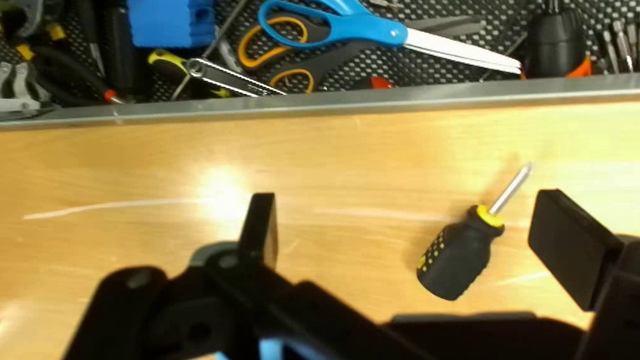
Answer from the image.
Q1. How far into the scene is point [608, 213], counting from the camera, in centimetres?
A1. ~28.0 centimetres

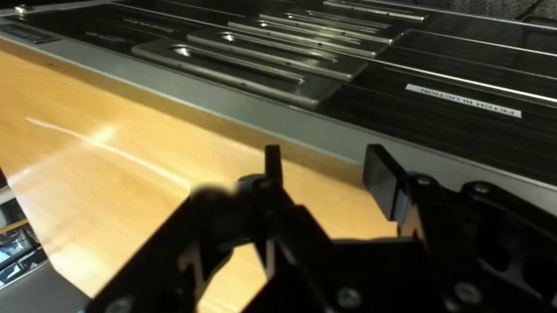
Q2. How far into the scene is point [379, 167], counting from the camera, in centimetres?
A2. ~14.2 centimetres

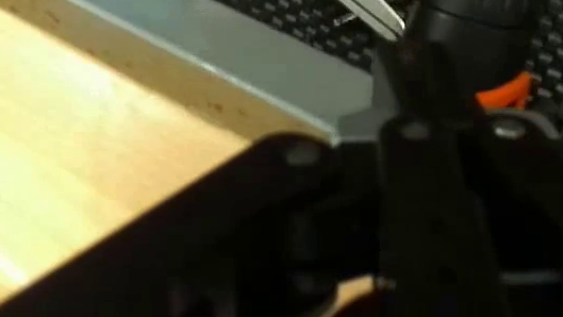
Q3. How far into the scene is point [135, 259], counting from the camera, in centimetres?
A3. ~9.6 centimetres

